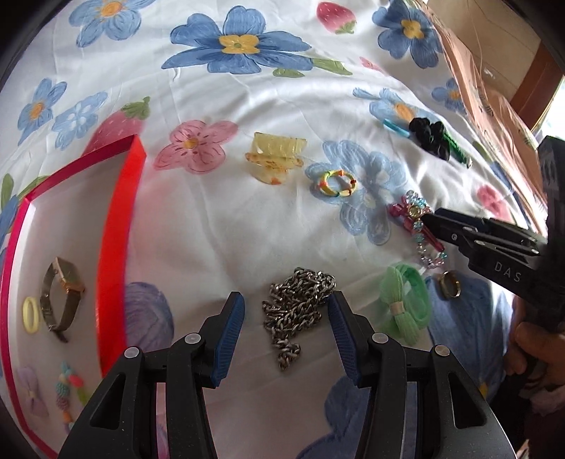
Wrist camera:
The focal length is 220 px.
How far does the red-rimmed tray at (x=118, y=226) lie from the point of view of this shot?
11.3 cm.
I want to know how far the flowered bedsheet at (x=247, y=230) is from the camera.
14.2 cm.
From the camera, how far is the pink clip at (x=400, y=212)?
16.1 cm.
